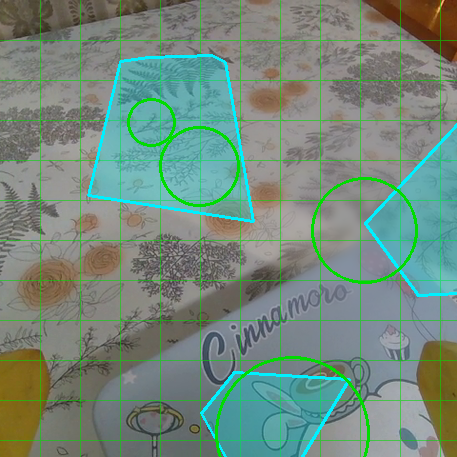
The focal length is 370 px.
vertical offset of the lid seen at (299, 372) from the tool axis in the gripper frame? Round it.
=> 6cm down
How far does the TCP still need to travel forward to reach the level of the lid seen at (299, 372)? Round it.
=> 5cm
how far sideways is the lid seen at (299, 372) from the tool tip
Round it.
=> 3cm right
